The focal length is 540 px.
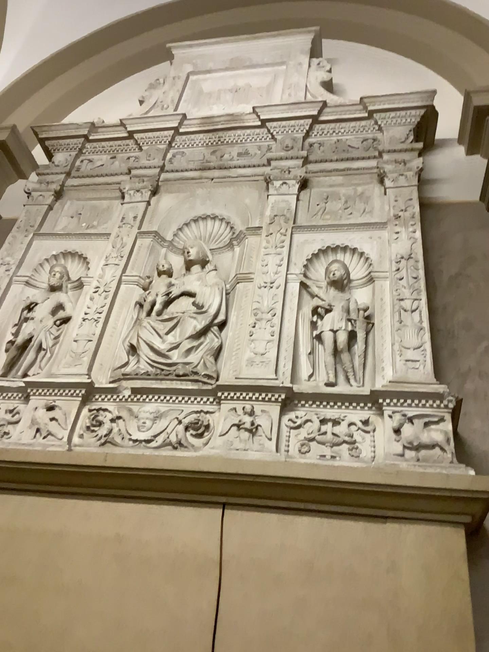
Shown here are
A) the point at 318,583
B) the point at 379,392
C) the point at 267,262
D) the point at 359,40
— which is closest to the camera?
the point at 318,583

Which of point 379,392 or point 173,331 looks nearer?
point 379,392

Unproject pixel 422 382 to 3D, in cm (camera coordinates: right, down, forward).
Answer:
(62, 20, 190)

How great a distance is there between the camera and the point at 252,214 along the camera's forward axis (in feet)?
8.87

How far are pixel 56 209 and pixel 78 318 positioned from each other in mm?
881

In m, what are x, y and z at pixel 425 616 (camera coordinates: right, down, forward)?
(0.48, 0.78, 1.46)

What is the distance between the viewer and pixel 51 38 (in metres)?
3.78

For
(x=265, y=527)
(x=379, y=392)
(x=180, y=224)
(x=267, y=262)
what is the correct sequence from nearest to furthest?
(x=265, y=527)
(x=379, y=392)
(x=267, y=262)
(x=180, y=224)

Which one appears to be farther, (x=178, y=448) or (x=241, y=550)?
(x=178, y=448)

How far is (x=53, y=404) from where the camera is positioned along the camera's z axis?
2.11 metres

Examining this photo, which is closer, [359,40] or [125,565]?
[125,565]

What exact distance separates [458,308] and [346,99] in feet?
4.87

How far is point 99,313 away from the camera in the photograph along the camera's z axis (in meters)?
2.43

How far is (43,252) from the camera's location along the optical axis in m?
2.77

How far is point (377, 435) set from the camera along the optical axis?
5.94ft

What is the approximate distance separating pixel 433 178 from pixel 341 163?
515 millimetres

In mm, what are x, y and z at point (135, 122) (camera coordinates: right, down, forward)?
(-655, -1197, 3217)

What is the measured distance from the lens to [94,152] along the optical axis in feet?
10.5

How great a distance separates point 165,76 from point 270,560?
3.13 metres

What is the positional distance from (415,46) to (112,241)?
2.37m

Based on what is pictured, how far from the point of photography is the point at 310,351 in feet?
7.05

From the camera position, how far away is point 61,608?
5.34 ft

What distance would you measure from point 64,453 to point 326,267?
1313mm
